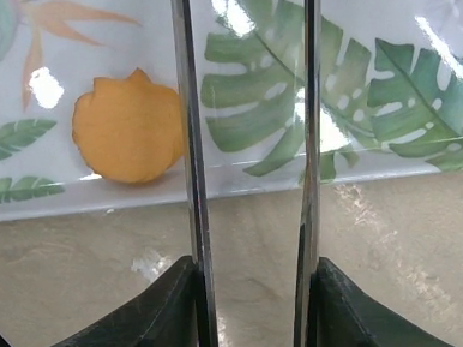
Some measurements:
breadth of the orange biscuit @ (127, 120): 4 centimeters
depth to the orange biscuit @ (127, 120): 17 centimeters
